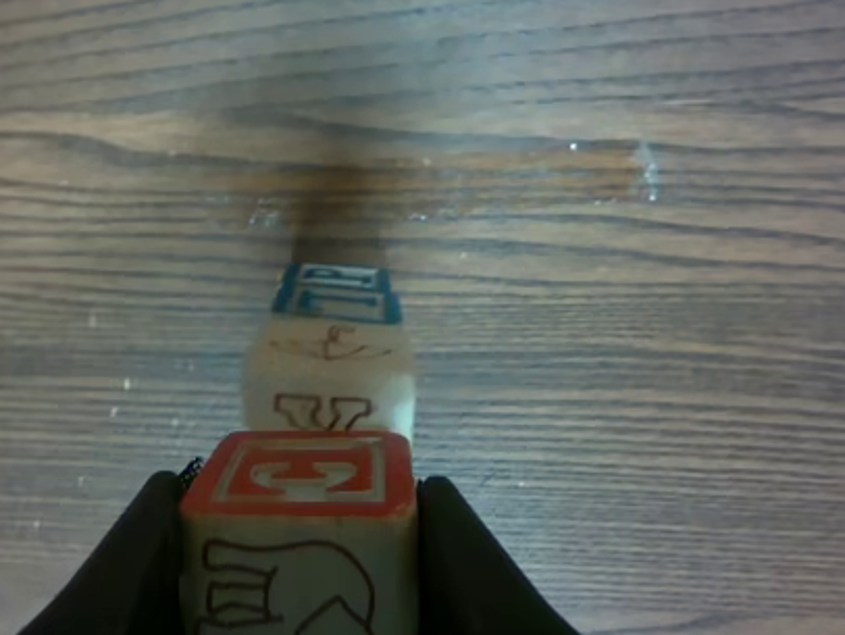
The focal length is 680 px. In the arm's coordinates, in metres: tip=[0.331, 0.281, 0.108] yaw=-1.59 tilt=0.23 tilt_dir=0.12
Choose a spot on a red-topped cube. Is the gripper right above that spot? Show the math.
Red-topped cube: pixel (296, 473)
Where the gripper would land: (321, 513)
Gap right in the image: about -0.003 m
Gap up in the image: about 0.009 m
Image right, in the arm's axes = (cos(yaw), sin(yaw)) = (cos(-1.59), sin(-1.59)) = (-0.019, -1.000)
Image up, in the arm's axes = (-sin(yaw), cos(yaw)) = (1.000, -0.019)
Move = gap right * image right + gap up * image up = -0.003 * (-0.019, -1.000) + 0.009 * (1.000, -0.019) = (0.009, 0.003) m
Goal = tip + move = (0.331, 0.281) + (0.009, 0.003) = (0.340, 0.284) m
Distance to move = sqrt(0.009^2 + 0.003^2) = 0.009 m
Lined up (within 0.02 m)? 0.009 < 0.02, so yes
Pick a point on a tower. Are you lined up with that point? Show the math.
Tower: pixel (334, 344)
Where the gripper would land: (321, 513)
Gap right in the image: about 0.001 m
Gap up in the image: about 0.012 m
Image right, in the arm's axes = (cos(yaw), sin(yaw)) = (cos(-1.59), sin(-1.59)) = (-0.019, -1.000)
Image up, in the arm's axes = (-sin(yaw), cos(yaw)) = (1.000, -0.019)
Move = gap right * image right + gap up * image up = 0.001 * (-0.019, -1.000) + 0.012 * (1.000, -0.019) = (0.012, -0.001) m
Goal = tip + move = (0.331, 0.281) + (0.012, -0.001) = (0.343, 0.280) m
Distance to move = sqrt(0.012^2 + (-0.001)^2) = 0.012 m
Lined up (within 0.02 m)? 0.012 < 0.02, so yes
